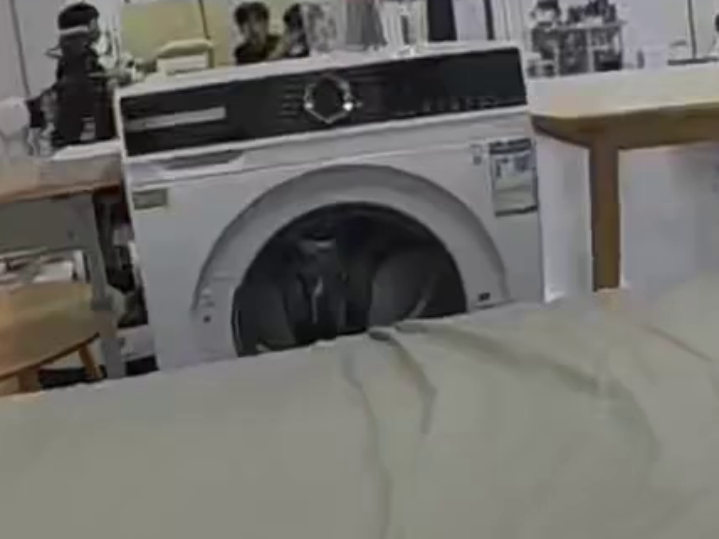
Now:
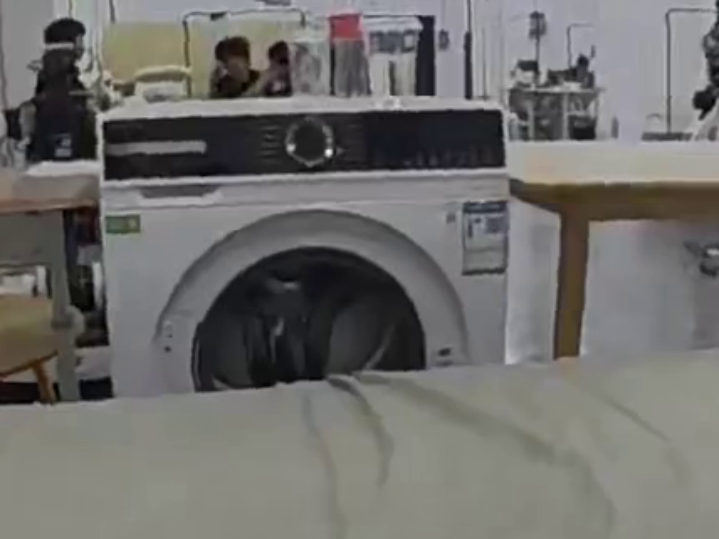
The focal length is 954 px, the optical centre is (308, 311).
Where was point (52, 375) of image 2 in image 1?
[97, 357]
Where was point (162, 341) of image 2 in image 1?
[200, 311]
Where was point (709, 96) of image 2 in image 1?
out of view
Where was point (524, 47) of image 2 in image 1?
out of view
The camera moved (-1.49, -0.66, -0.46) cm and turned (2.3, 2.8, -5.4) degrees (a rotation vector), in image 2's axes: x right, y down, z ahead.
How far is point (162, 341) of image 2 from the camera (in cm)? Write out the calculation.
In image 1: (200, 311)
Lens distortion: small
Without the rotation = (200, 311) rotated by (-2.3, -2.8, 5.4) degrees = (151, 337)
Parallax in x = 151 - 162 = -11 px
Pixels from centre = 151 - 308 = -157 px
Depth = (focal length * move right - pixels from centre * move ahead) / parallax = (954 * (-1.49) - (-157) * (-0.46)) / (-11) = (-1421.46 - 72.22) / (-11) = -1493.68 / (-11) = 135.8 cm
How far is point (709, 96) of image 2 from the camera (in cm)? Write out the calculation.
In image 1: out of view, so can't triangulate
Depth ≈ 621.0 cm
